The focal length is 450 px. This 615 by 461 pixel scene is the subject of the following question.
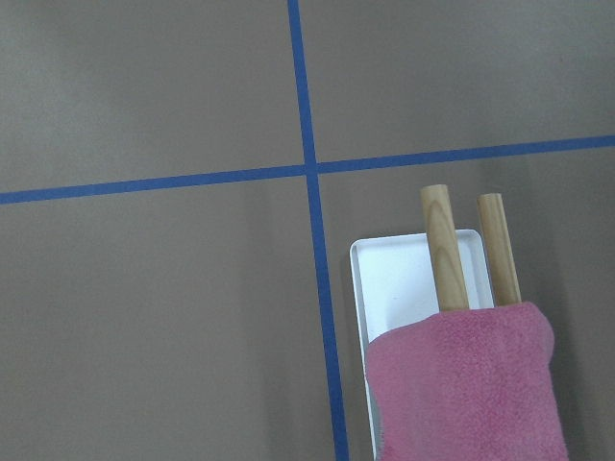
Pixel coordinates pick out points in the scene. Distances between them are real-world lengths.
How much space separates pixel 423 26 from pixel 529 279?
243 mm

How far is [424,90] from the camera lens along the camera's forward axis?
395 millimetres

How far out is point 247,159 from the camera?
382 millimetres

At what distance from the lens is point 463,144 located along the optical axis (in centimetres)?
38.3

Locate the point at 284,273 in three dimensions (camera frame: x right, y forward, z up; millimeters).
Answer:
(-19, 360, -32)

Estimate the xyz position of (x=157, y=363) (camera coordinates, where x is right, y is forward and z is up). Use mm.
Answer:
(-116, 345, -101)

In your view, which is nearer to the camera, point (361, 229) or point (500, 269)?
point (500, 269)

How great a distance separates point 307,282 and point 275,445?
123 mm

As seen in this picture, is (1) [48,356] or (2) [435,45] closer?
(1) [48,356]

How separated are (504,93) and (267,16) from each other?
225mm

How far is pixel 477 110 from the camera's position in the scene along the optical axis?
390mm

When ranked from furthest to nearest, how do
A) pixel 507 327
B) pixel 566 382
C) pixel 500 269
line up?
pixel 566 382 → pixel 500 269 → pixel 507 327

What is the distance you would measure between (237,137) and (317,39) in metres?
0.12

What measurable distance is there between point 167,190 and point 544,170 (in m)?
0.32

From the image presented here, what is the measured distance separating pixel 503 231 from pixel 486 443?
0.376 feet

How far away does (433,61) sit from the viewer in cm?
40.1

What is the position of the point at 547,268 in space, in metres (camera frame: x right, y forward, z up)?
(0.192, 0.358, -0.028)

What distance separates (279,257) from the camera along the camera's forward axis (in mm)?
362

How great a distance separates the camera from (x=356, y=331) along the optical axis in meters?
0.35

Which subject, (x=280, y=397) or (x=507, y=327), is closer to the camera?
(x=507, y=327)

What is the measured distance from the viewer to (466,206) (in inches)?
14.58

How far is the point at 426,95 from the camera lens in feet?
1.29

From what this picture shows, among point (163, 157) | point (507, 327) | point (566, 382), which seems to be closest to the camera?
point (507, 327)
